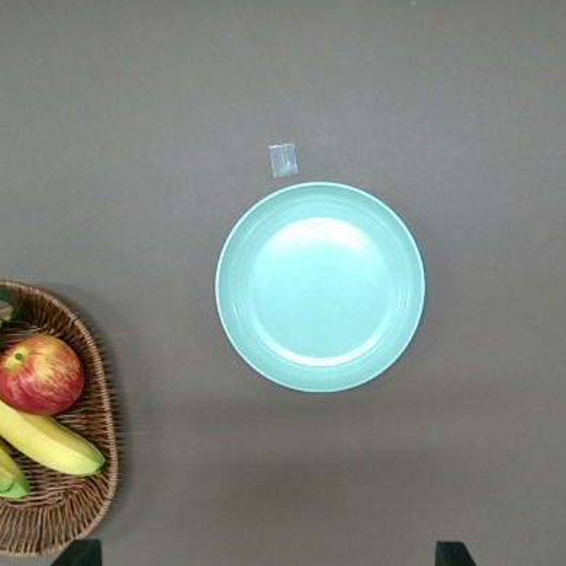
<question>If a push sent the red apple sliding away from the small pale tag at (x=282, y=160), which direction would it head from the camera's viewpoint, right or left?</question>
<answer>left</answer>
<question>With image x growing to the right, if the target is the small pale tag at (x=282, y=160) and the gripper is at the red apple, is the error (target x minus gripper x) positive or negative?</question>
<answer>positive</answer>
